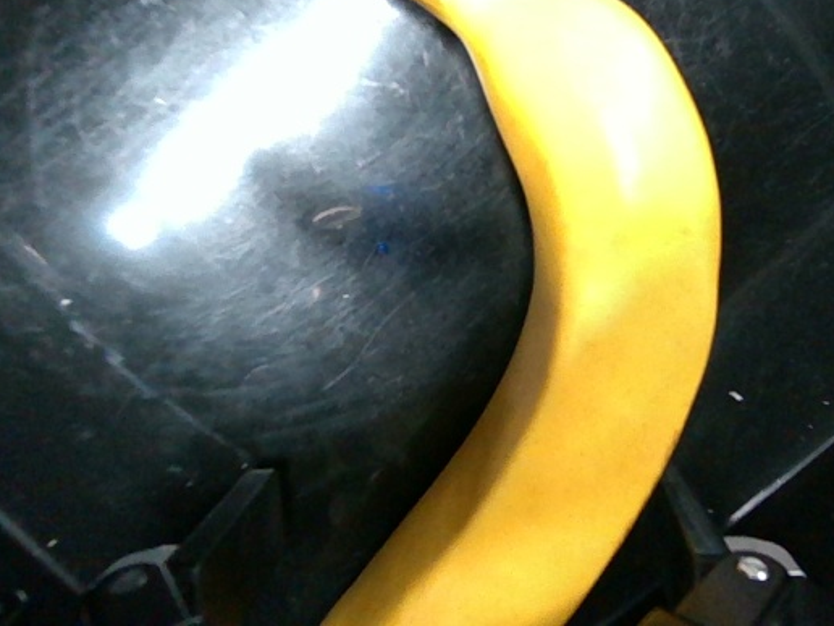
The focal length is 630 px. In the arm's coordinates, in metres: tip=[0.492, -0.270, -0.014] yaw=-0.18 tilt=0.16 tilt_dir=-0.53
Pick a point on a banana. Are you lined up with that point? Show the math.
Banana: at (540, 495)
Where the gripper would land: (468, 481)
Offset right in the image ≈ 0.011 m
Offset up in the image ≈ 0.019 m, after correcting for the viewing angle (in raw pixels, the point is below the landing spot)
Image right, in the arm's axes = (cos(yaw), sin(yaw)) = (cos(-0.18), sin(-0.18)) = (0.984, -0.179)
Image up, in the arm's axes = (-sin(yaw), cos(yaw)) = (0.179, 0.984)
Move = offset right × image right + offset up × image up = 0.011 × (0.984, -0.179) + 0.019 × (0.179, 0.984) = (0.014, 0.017) m
New position = tip + move = (0.492, -0.270) + (0.014, 0.017) = (0.506, -0.253) m
Distance to move = √(0.014² + 0.017²) = 0.022 m
Lined up (within 0.02 m)? 0.022 ≥ 0.02, so no
